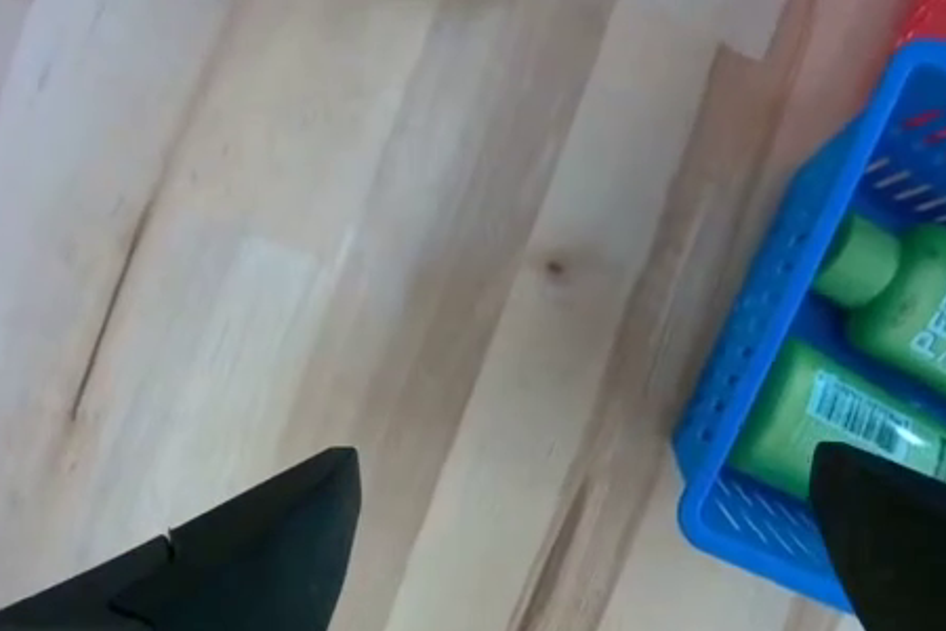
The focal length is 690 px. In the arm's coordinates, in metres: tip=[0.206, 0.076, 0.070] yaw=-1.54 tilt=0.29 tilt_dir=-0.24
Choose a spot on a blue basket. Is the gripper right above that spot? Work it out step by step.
Blue basket: pixel (791, 392)
Where the gripper would land: (550, 410)
Offset right in the picture ≈ 0.058 m
Offset up in the picture ≈ 0.007 m
Picture right, in the arm's axes = (cos(yaw), sin(yaw)) = (cos(-1.54), sin(-1.54)) = (0.031, -1.000)
Picture up, in the arm's axes = (-sin(yaw), cos(yaw)) = (1.000, 0.031)
Move = offset right * picture right + offset up * picture up = 0.058 * (0.031, -1.000) + 0.007 * (1.000, 0.031) = (0.009, -0.058) m
Target = tip + move = (0.206, 0.076) + (0.009, -0.058) = (0.215, 0.018) m
Length of the move = sqrt(0.009^2 + (-0.058)^2) = 0.059 m
Lined up (within 0.02 m)? 0.059 >= 0.02, so no
